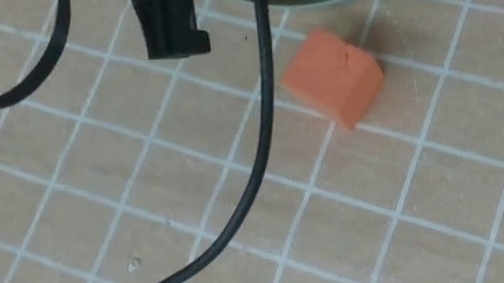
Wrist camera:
If the image were rotated by four quarter turns, would the orange-red cube at pixel <333, 75> sit on the right or left?
Right.
Suppose the lens faces north horizontally: is the orange-red cube at pixel <333, 75> more to the east or west of the image centre?
East.
